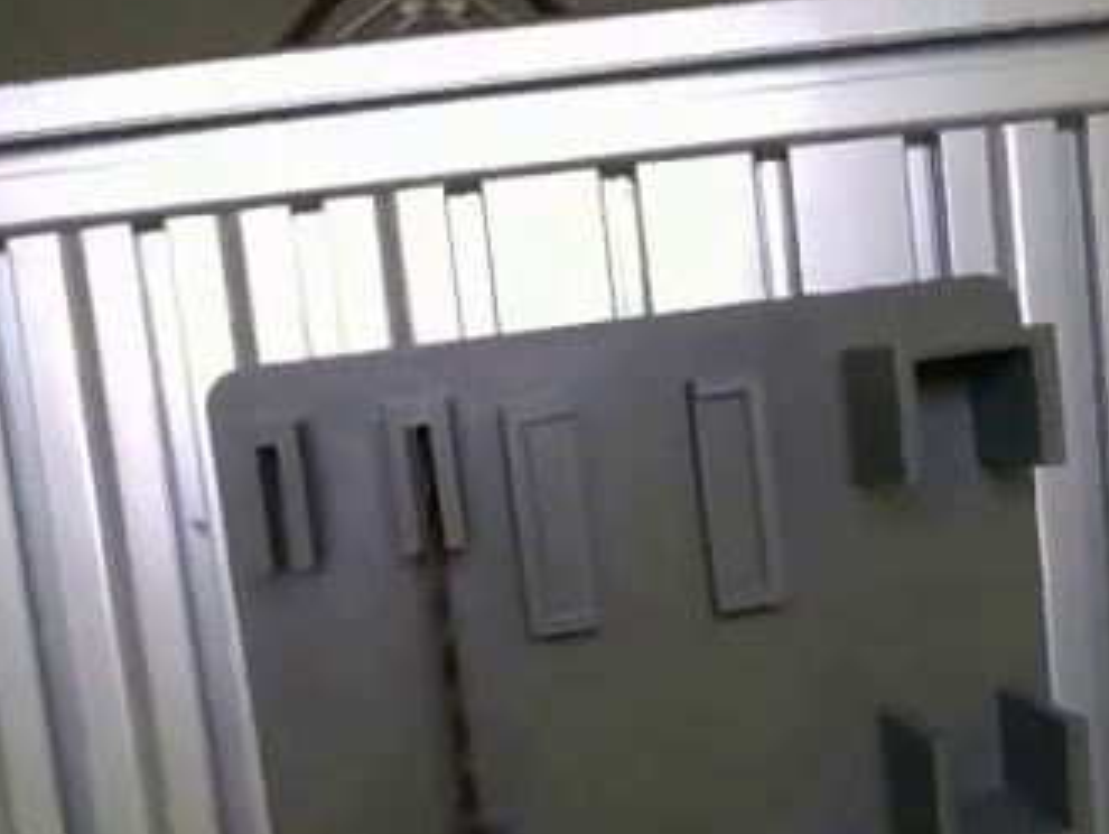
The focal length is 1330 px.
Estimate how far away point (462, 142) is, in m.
0.334
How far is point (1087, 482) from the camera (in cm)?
34.9
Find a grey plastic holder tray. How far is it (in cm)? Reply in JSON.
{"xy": [741, 529], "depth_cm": 33.2}
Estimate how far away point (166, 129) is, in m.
0.330
